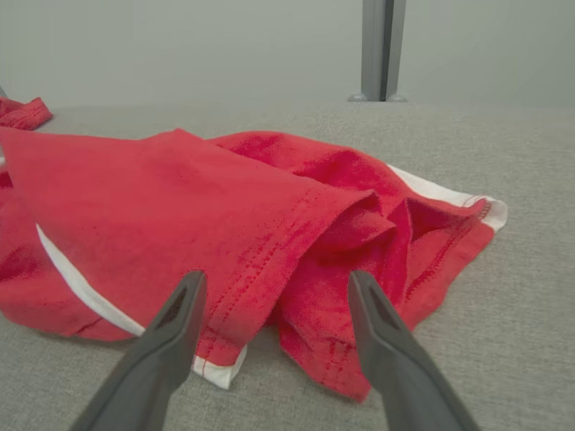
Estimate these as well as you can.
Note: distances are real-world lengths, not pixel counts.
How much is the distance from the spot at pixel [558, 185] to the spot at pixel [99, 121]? 0.444 m.
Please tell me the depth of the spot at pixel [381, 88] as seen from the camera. 0.690 m.
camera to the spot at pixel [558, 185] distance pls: 0.227 m.
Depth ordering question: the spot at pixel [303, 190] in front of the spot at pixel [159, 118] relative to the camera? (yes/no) Yes.
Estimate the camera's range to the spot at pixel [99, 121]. 0.412 m.
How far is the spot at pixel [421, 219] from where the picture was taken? 0.174 m.
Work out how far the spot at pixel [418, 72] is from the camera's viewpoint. 0.635 m.
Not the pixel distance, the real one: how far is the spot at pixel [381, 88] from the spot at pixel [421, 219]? 0.579 m.
